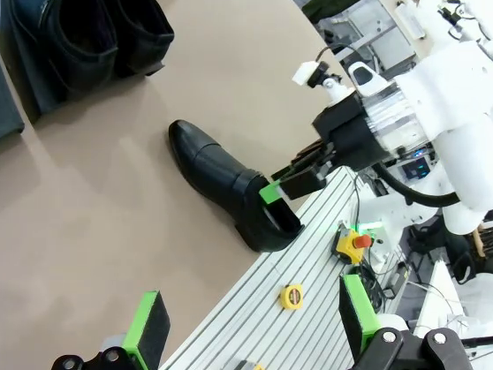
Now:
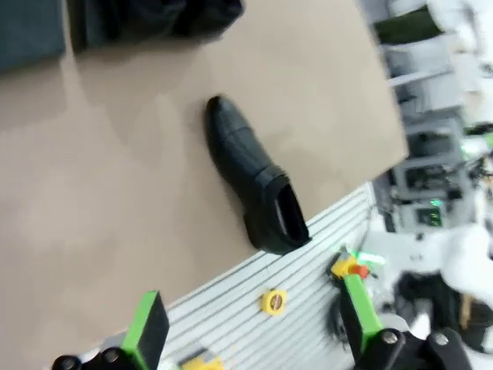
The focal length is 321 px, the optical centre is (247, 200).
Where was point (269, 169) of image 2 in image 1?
[244, 174]
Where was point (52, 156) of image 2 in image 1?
[41, 225]
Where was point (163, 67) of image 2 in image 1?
[116, 112]
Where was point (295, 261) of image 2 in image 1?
[300, 253]
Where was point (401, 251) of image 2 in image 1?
[397, 210]
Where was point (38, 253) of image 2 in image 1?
[57, 319]
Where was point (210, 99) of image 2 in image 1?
[170, 126]
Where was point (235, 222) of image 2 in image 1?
[229, 233]
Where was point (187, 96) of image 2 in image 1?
[148, 131]
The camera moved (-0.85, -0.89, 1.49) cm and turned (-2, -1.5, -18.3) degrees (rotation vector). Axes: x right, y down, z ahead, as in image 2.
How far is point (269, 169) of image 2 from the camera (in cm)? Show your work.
In image 1: (244, 174)
Lens distortion: small
With the camera's turn undone = (244, 174) rotated by (2, 1.5, 18.3) degrees = (262, 165)
Shift in x = 262 - 269 = -7 px, too small to triangulate
Depth by eye ≈ 47.2 cm
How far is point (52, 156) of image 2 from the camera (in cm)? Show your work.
In image 1: (41, 225)
Lens distortion: too large to triangulate
Depth by eye ≈ 35.1 cm
